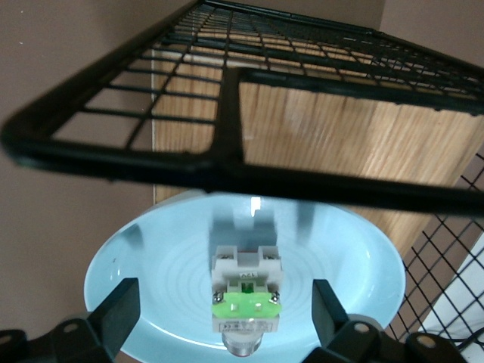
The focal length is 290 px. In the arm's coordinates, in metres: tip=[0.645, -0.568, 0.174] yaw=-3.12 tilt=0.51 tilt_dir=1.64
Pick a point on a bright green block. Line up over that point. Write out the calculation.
Bright green block: pixel (243, 305)
Where the gripper would land: (226, 295)
Gap right in the picture ~ 0.009 m
Gap up in the picture ~ 0.007 m, ignoring height (the point only appears below the landing spot because of the viewpoint)
Picture right, in the arm's axes = (cos(yaw), sin(yaw)) = (cos(-3.12), sin(-3.12)) = (-1.000, -0.022)
Picture up, in the arm's axes = (-sin(yaw), cos(yaw)) = (0.022, -1.000)
Move = gap right * picture right + gap up * picture up = 0.009 * (-1.000, -0.022) + 0.007 * (0.022, -1.000) = (-0.009, -0.007) m
Goal = tip + move = (0.645, -0.568) + (-0.009, -0.007) = (0.636, -0.575) m
Distance to move = sqrt((-0.009)**2 + (-0.007)**2) = 0.011 m
Lined up before moving (within 0.02 m)? 0.011 < 0.02, so yes
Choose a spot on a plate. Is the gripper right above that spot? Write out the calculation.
Plate: pixel (325, 241)
Where the gripper would land: (226, 295)
Gap right in the picture ~ 0.057 m
Gap up in the picture ~ 0.025 m
Picture right, in the arm's axes = (cos(yaw), sin(yaw)) = (cos(-3.12), sin(-3.12)) = (-1.000, -0.022)
Picture up, in the arm's axes = (-sin(yaw), cos(yaw)) = (0.022, -1.000)
Move = gap right * picture right + gap up * picture up = 0.057 * (-1.000, -0.022) + 0.025 * (0.022, -1.000) = (-0.056, -0.026) m
Goal = tip + move = (0.645, -0.568) + (-0.056, -0.026) = (0.589, -0.594) m
Distance to move = sqrt((-0.056)**2 + (-0.026)**2) = 0.062 m
Lined up (within 0.02 m)? 0.062 >= 0.02, so no
